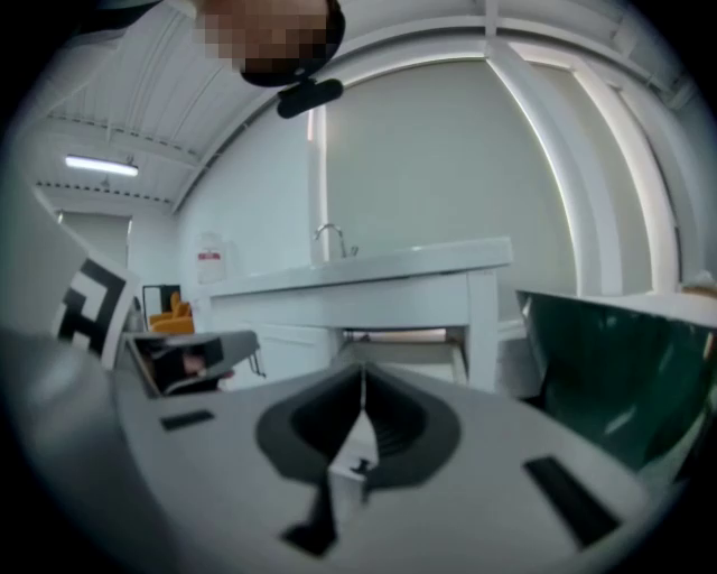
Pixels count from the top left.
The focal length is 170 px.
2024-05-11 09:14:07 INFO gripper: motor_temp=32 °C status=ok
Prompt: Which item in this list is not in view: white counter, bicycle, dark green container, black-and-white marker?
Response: bicycle

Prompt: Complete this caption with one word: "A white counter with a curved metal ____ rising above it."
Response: faucet

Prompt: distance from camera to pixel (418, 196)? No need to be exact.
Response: 871 mm

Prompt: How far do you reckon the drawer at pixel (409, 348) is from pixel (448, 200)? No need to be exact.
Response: 839 mm

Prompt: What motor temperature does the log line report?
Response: 32 °C

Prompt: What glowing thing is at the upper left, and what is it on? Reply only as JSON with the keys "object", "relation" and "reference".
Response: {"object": "light", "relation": "on", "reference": "ceiling"}

